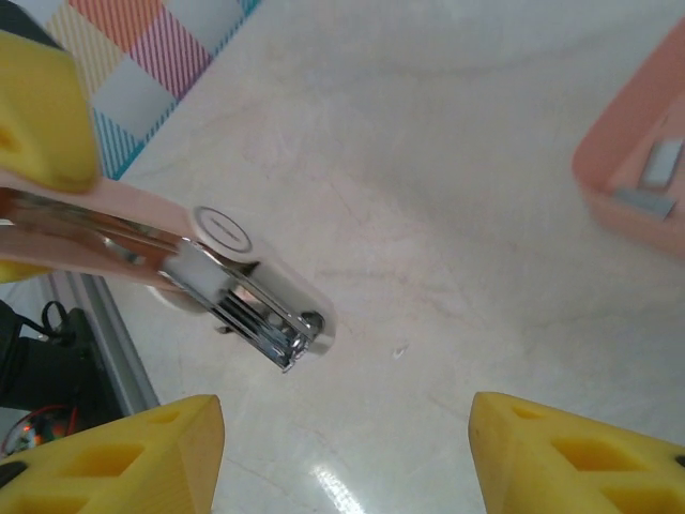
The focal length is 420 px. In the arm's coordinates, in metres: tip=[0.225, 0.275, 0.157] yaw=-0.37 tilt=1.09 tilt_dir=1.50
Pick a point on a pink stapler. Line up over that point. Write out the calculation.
Pink stapler: at (162, 252)
Going straight down, the gripper lands at: (497, 468)
Error right in the image ≈ -0.050 m
Error up in the image ≈ 0.049 m
Image right, in the arm's axes = (cos(yaw), sin(yaw)) = (cos(-0.37), sin(-0.37)) = (0.932, -0.362)
Image up, in the arm's axes = (-sin(yaw), cos(yaw)) = (0.362, 0.932)
Move = error right × image right + error up × image up = -0.050 × (0.932, -0.362) + 0.049 × (0.362, 0.932) = (-0.029, 0.064) m
New position = tip + move = (0.225, 0.275) + (-0.029, 0.064) = (0.196, 0.339) m
Distance to move = √((-0.029)² + 0.064²) = 0.070 m
Lined up before the move (within 0.02 m)? 0.070 ≥ 0.02, so no
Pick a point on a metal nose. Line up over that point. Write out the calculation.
Metal nose: at (262, 322)
Going straight down, the gripper lands at: (497, 468)
Error right in the image ≈ -0.036 m
Error up in the image ≈ 0.034 m
Image right, in the arm's axes = (cos(yaw), sin(yaw)) = (cos(-0.37), sin(-0.37)) = (0.932, -0.362)
Image up, in the arm's axes = (-sin(yaw), cos(yaw)) = (0.362, 0.932)
Move = error right × image right + error up × image up = -0.036 × (0.932, -0.362) + 0.034 × (0.362, 0.932) = (-0.021, 0.045) m
New position = tip + move = (0.225, 0.275) + (-0.021, 0.045) = (0.204, 0.320) m
Distance to move = √((-0.021)² + 0.045²) = 0.050 m
Lined up before the move (within 0.02 m)? 0.050 ≥ 0.02, so no
